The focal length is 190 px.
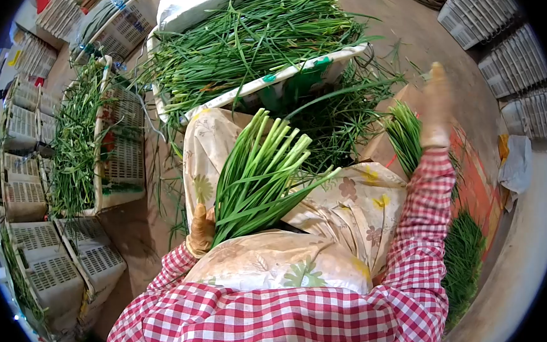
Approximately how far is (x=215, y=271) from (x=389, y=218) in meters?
0.392

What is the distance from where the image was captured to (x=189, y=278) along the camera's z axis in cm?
22.1

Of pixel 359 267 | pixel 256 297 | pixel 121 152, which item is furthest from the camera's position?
pixel 121 152

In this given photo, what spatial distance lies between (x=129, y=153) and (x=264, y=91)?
0.654 meters

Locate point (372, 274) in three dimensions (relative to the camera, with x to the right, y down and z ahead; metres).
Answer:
(0.241, 0.253, 0.378)

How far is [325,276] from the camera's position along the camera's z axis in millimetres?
210

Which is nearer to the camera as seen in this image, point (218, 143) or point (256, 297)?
point (256, 297)

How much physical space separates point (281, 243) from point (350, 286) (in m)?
0.112

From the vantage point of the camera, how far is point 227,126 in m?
0.416

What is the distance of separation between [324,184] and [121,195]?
0.812m

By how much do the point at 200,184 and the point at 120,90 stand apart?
677 mm

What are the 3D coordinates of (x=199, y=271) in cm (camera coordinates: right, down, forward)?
(-9.9, 13.7, 22.3)

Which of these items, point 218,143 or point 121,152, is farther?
point 121,152

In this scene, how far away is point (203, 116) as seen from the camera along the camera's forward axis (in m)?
0.403

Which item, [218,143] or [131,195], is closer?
[218,143]

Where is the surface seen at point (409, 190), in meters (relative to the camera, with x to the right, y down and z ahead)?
(0.259, 0.038, 0.303)

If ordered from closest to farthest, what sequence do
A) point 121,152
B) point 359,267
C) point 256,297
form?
point 256,297
point 359,267
point 121,152

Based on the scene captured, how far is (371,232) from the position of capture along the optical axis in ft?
1.377

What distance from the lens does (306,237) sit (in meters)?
0.295

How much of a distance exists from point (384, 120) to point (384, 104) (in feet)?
0.726

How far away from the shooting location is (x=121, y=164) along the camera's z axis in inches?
24.91

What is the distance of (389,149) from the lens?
1.695 feet

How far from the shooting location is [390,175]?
474 mm
